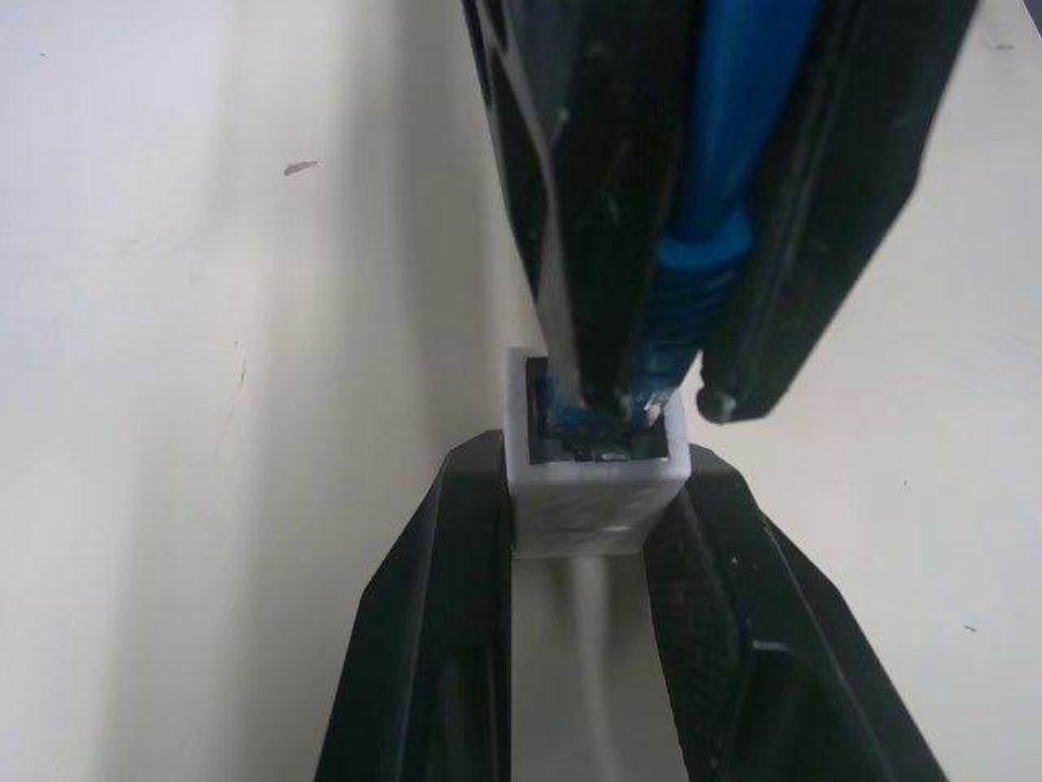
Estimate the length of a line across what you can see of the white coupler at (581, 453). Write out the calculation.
Real span ≈ 2.1 cm
Edges: (505, 453), (689, 453)
Span in the image = 689 − 505 = 184 px
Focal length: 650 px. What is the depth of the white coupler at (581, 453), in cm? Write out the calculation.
Depth = focal length × real span ÷ span in the image = 650 × 2.1 ÷ 184 = 7.4 cm
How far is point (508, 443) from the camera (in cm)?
7.4
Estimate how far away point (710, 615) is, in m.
0.063
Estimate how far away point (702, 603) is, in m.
0.065
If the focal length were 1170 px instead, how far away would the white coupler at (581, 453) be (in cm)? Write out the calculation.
Depth = focal length × real span ÷ span in the image = 1170 × 2.1 ÷ 184 = 13.4 cm
